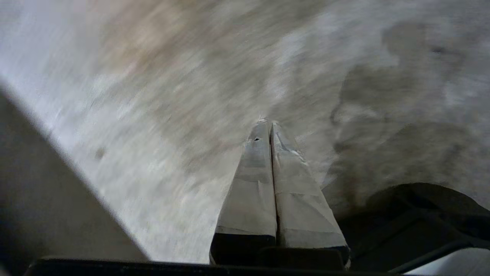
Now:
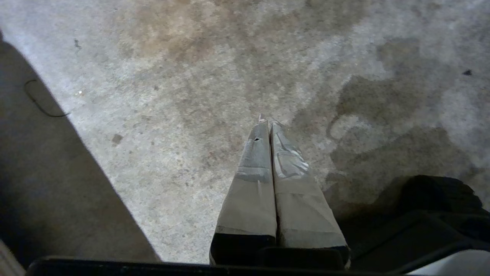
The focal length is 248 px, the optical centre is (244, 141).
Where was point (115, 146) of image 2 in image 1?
[98, 160]
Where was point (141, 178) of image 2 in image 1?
[128, 190]
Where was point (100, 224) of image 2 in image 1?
[94, 238]
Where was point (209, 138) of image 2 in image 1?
[189, 143]
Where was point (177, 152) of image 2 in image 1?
[160, 160]
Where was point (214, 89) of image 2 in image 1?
[187, 94]
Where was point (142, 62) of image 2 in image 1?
[113, 77]
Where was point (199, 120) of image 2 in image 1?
[177, 126]
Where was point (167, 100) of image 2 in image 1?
[142, 110]
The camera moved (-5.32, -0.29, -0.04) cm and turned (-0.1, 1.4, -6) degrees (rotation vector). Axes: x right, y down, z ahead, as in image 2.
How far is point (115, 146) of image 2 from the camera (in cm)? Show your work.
Same point in image 1: (98, 160)
Lens distortion: small
Corrected for the turn = (98, 160) rotated by (0.1, -1.4, 6) degrees = (89, 144)
Disparity in x = 89 − 115 = -26 px
Pixels from centre = 89 − 244 = -155 px
Depth = (focal length × move right − pixels from centre × move ahead) / disparity = (248 × (-5.32) − (-155) × (-0.04)) / (-26) = (-1319.36 − 6.2) / (-26) = -1325.56 / (-26) = 51.0 cm
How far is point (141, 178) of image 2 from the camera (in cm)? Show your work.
Same point in image 1: (128, 190)
Lens distortion: small
Corrected for the turn = (128, 190) rotated by (0.1, -1.4, 6) degrees = (116, 177)
Disparity in x = 116 − 141 = -25 px
Pixels from centre = 116 − 244 = -128 px
Depth = (focal length × move right − pixels from centre × move ahead) / disparity = (248 × (-5.32) − (-128) × (-0.04)) / (-25) = (-1319.36 − 5.12) / (-25) = -1324.48 / (-25) = 53.0 cm
